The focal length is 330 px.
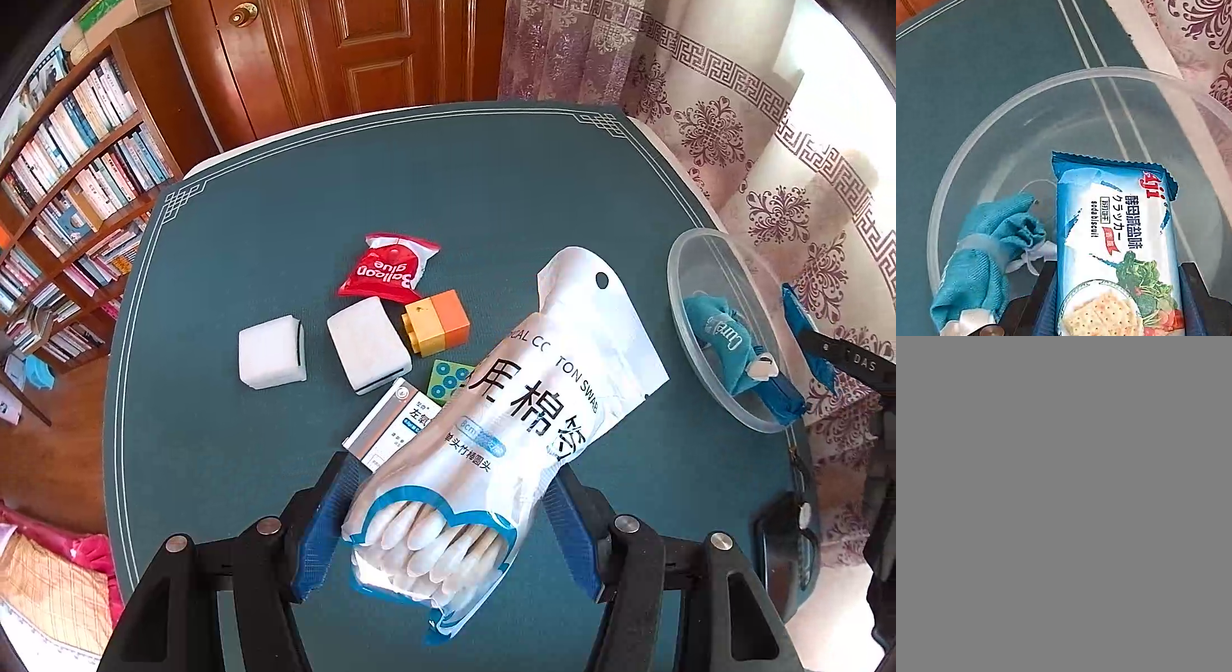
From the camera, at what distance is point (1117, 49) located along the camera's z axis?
0.930 ft

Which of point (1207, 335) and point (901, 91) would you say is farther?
point (901, 91)

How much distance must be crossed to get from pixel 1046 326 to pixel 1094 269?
0.023m

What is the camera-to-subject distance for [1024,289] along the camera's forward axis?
0.690ft

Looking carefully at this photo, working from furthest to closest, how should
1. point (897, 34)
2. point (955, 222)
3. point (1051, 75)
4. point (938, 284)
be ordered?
point (897, 34), point (1051, 75), point (955, 222), point (938, 284)

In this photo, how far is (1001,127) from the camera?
247 mm

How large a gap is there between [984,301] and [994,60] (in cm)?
24.7

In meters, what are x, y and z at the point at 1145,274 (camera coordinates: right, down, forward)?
(0.024, 0.033, 0.096)

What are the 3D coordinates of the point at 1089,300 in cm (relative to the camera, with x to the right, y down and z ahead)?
(0.7, 4.0, 9.6)

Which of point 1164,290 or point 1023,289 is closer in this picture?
point 1164,290

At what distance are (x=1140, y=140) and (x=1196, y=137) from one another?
0.040 metres

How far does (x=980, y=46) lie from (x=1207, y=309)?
35.1cm

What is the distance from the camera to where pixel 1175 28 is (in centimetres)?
23.8

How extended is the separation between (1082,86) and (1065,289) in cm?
17.2

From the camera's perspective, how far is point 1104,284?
0.317ft

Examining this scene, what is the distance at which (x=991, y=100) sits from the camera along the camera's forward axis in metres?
0.304

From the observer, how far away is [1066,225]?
0.107 m

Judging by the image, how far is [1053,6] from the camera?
34.4 cm

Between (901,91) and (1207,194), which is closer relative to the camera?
(1207,194)

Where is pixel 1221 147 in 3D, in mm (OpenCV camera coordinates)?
(102, -14, 201)

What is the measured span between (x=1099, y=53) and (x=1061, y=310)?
24.2cm

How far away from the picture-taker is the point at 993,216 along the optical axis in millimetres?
197

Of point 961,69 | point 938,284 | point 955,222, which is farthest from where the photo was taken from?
point 961,69
